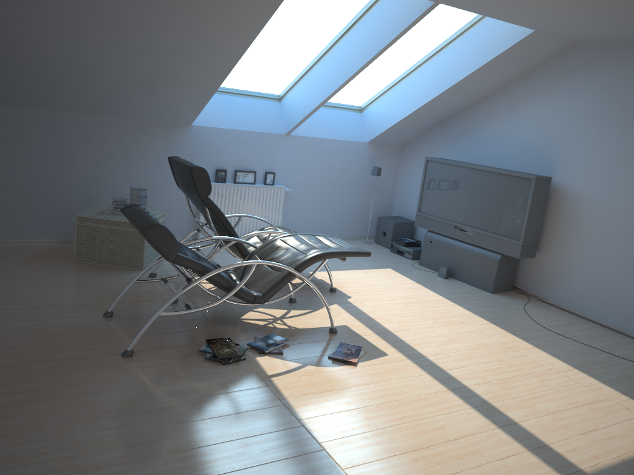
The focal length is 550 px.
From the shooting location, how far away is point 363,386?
3.85 meters

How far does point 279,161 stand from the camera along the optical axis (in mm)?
7633

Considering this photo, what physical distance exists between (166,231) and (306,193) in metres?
4.28

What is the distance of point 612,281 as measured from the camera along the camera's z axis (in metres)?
5.74

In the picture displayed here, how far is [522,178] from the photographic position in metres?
6.20

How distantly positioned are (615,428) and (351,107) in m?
5.83

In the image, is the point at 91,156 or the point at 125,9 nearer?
the point at 125,9

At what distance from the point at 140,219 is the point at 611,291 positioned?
15.6 ft

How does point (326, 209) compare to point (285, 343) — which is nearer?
point (285, 343)

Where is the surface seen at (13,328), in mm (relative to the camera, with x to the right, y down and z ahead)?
(-2257, 675, 4089)

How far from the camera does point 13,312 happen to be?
4.37 metres

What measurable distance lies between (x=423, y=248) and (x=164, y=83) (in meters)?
3.87

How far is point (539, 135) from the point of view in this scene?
6.48 metres

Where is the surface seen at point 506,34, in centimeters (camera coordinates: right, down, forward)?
(208, -223, 604)

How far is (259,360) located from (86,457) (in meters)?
1.50

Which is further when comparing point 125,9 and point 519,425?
point 125,9

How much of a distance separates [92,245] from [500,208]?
180 inches

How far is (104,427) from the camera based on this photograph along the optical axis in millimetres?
3017

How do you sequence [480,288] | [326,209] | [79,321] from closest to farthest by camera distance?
[79,321], [480,288], [326,209]

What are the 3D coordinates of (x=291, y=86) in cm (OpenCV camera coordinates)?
(-35, -203, 738)

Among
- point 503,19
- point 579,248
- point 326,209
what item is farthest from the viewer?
point 326,209

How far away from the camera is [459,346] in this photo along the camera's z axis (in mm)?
4791

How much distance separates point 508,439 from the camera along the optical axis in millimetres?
3397
